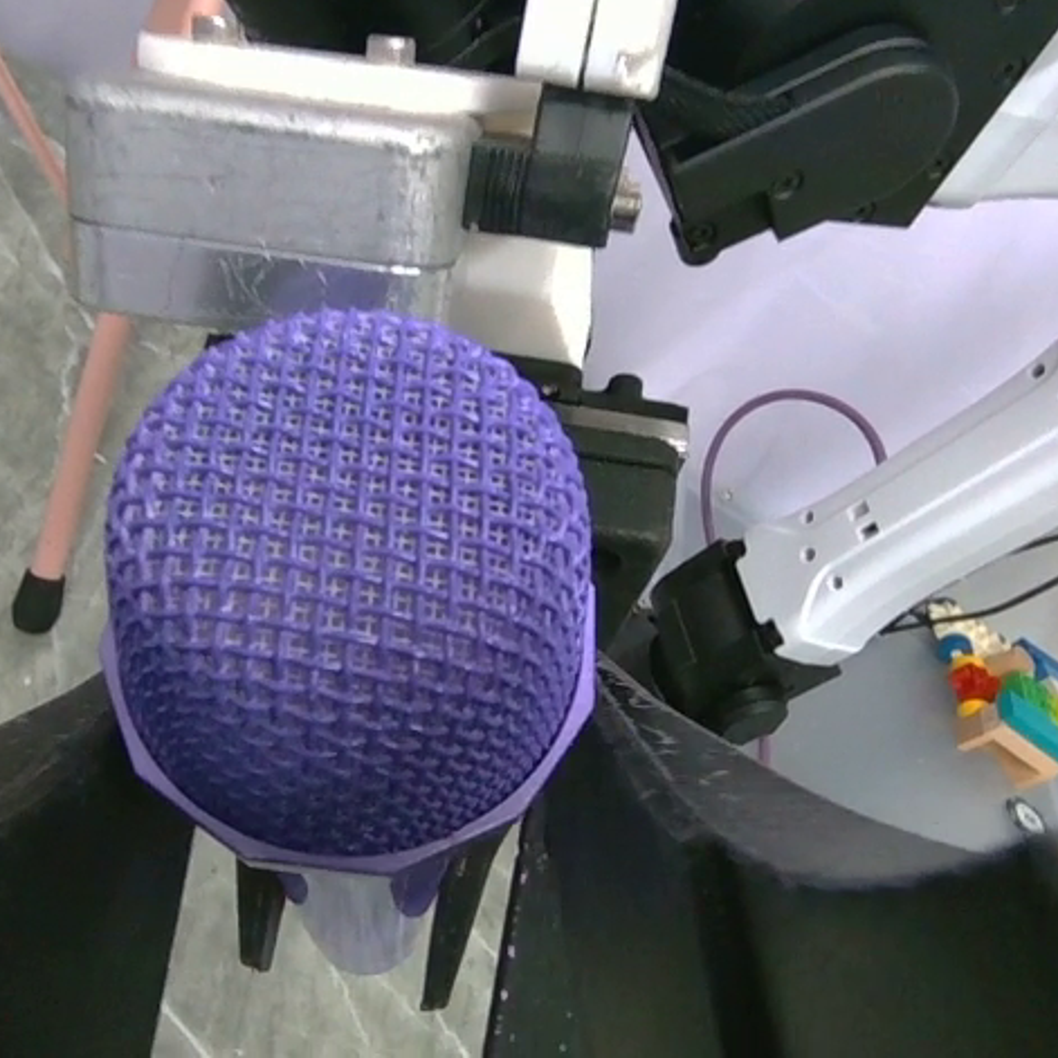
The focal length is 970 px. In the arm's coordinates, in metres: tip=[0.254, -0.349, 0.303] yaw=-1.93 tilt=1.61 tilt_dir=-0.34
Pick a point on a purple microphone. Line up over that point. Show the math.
Purple microphone: at (349, 648)
Going straight down, the gripper lands at: (3, 1046)
Offset right in the picture ≈ -0.027 m (measured parallel to the ground, though from here the point appears right of the landing spot)
Offset up in the picture ≈ -0.041 m (measured parallel to the ground, though from here the point appears above the landing spot)
Picture right, in the arm's axes = (cos(yaw), sin(yaw)) = (cos(-1.93), sin(-1.93)) = (-0.352, -0.936)
Picture up, in the arm's axes = (-sin(yaw), cos(yaw)) = (0.936, -0.352)
Move = offset right · picture right + offset up · picture up = -0.027 · (-0.352, -0.936) + (-0.041) · (0.936, -0.352) = (-0.029, 0.040) m
Goal = tip + move = (0.254, -0.349) + (-0.029, 0.040) = (0.225, -0.309) m
Length of the move = √((-0.029)² + 0.040²) = 0.049 m
Lined up already (within 0.02 m)? 0.049 ≥ 0.02, so no
